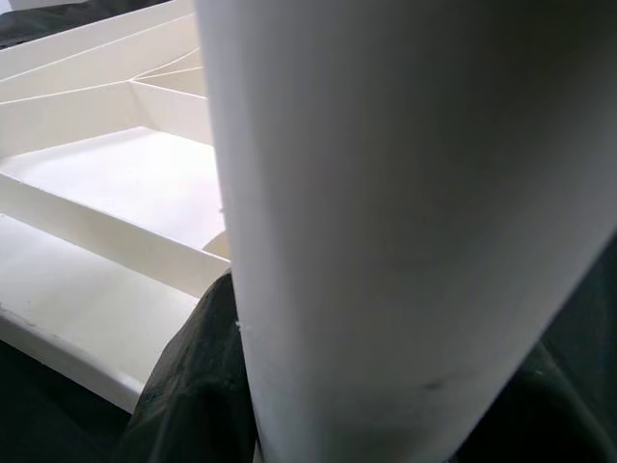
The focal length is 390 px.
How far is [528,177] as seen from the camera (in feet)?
0.15

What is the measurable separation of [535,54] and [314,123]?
2.3 centimetres

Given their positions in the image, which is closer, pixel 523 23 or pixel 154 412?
pixel 523 23

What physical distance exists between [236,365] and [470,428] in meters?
0.04

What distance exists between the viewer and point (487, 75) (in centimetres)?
3.8

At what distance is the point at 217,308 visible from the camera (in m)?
0.07

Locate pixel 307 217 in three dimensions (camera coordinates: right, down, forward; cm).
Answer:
(0.0, -0.1, 5.0)

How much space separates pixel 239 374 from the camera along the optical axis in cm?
5.9

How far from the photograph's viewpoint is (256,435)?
0.07m

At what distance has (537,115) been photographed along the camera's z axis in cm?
4.1

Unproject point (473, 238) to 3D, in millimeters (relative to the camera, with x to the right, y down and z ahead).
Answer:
(20, 1, 48)

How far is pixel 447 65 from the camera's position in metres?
0.04

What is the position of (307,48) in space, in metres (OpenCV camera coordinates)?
(0.000, -0.019, 0.041)

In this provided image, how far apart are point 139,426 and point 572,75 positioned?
0.225ft

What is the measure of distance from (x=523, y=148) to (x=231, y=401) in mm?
52

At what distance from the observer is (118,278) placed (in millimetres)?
169

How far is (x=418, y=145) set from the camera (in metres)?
0.04

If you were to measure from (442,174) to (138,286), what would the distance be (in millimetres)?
153
